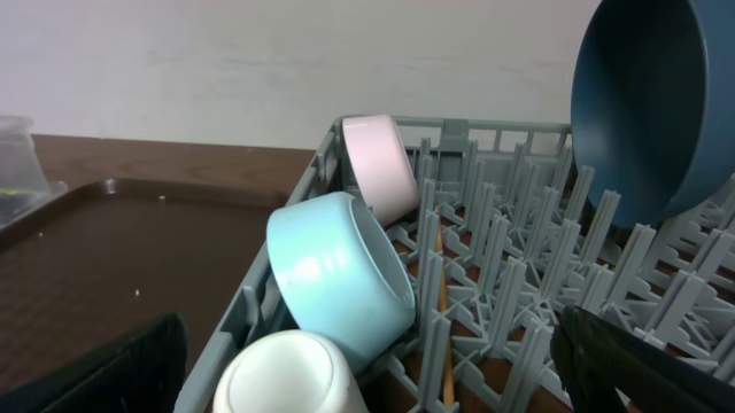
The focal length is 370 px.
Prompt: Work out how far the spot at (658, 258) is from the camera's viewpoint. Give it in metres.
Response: Close to 0.346 meters.

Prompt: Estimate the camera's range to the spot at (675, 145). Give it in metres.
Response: Its depth is about 0.305 meters.

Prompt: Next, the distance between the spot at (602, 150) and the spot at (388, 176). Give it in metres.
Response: They're about 0.224 meters apart.

